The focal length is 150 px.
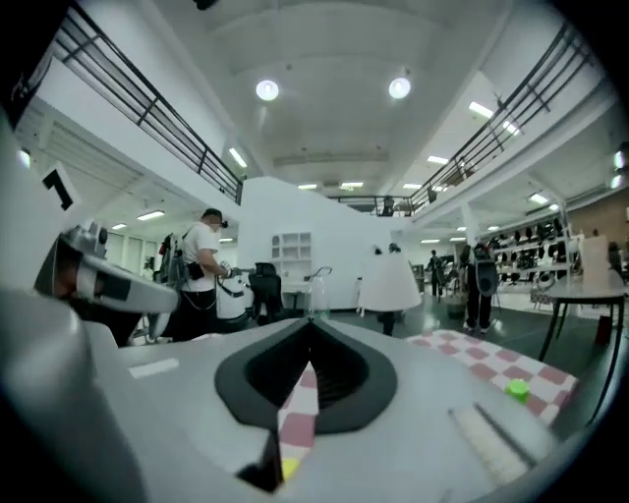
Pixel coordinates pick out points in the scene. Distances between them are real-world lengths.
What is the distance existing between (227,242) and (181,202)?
261.7cm

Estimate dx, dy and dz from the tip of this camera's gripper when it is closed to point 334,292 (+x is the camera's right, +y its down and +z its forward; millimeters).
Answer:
(470, 898, 2898)

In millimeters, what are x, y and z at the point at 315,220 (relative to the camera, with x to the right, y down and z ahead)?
(77, -580, 3219)

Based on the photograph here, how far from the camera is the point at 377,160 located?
5.256 metres

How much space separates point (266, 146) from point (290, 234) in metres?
3.861

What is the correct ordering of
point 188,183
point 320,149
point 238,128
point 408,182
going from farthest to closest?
point 408,182
point 320,149
point 238,128
point 188,183

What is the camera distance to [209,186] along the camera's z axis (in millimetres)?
2353

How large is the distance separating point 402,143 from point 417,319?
5.176m

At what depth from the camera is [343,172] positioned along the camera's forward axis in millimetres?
6108

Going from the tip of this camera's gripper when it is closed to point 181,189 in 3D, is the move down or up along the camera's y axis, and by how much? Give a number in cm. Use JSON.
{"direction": "up", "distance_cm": 94.6}

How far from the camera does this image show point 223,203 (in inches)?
110.37

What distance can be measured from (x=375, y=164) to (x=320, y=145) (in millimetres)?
2451

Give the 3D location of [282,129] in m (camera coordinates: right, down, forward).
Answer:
(-0.952, -3.755, 3.954)

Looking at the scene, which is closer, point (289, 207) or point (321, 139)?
point (289, 207)

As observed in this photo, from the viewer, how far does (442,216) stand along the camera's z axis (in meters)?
3.158

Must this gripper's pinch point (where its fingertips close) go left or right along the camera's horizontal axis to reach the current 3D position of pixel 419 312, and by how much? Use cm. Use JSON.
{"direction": "right", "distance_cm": 211.1}

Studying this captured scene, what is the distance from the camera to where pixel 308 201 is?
10.774ft

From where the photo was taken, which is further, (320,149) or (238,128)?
(320,149)

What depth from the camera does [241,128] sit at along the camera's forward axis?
3.074 m

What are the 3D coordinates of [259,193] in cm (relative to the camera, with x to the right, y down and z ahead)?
(-128.9, -132.4, 341.4)

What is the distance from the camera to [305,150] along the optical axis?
4.998 metres

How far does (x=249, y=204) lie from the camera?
11.202 ft

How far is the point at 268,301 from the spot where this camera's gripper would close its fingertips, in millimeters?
1698

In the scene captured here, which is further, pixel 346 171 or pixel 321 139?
pixel 346 171

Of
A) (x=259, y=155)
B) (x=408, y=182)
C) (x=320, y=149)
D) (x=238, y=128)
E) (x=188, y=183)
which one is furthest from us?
(x=408, y=182)

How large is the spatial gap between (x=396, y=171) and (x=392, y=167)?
0.249m

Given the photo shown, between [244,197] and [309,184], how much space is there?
4.058m
